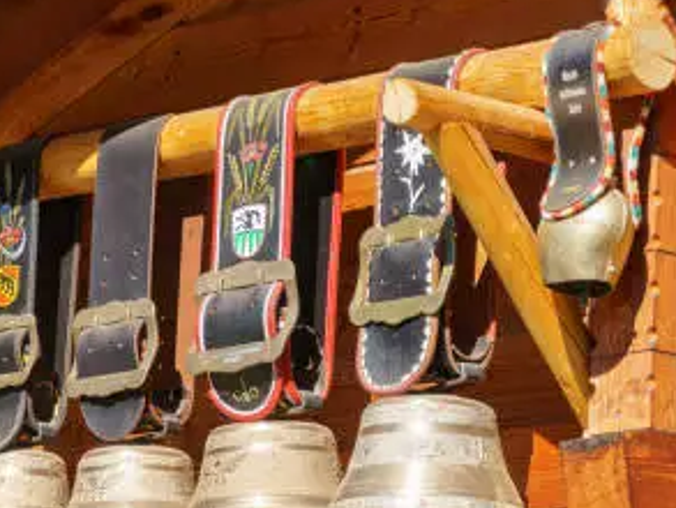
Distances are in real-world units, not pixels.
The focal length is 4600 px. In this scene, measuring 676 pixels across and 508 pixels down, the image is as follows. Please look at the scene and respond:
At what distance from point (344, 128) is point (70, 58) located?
4.64 ft

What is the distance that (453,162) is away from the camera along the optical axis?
9.36m

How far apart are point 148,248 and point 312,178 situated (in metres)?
0.41

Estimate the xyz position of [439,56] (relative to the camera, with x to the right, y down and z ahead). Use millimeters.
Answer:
(233, -453, 10583)

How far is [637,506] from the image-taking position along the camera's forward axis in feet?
30.7

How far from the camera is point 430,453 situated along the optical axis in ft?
30.9

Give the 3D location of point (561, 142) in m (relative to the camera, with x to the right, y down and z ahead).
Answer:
(0.46, -0.23, 9.48)

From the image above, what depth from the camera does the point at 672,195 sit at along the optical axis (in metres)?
9.67

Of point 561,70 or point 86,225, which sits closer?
point 561,70

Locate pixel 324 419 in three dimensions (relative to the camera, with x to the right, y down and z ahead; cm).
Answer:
(-3, 38, 1067)

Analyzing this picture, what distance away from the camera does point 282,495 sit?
970cm

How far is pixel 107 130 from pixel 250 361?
3.20 feet

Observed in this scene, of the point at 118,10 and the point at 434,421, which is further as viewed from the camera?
the point at 118,10

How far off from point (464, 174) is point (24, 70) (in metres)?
2.25

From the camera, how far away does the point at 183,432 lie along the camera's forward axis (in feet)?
36.1

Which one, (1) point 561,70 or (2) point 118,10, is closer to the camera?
(1) point 561,70

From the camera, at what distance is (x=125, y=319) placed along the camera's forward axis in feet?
33.7

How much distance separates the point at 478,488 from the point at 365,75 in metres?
1.60

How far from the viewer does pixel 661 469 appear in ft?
31.0

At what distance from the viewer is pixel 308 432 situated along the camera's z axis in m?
9.83

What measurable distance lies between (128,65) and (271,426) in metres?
1.83
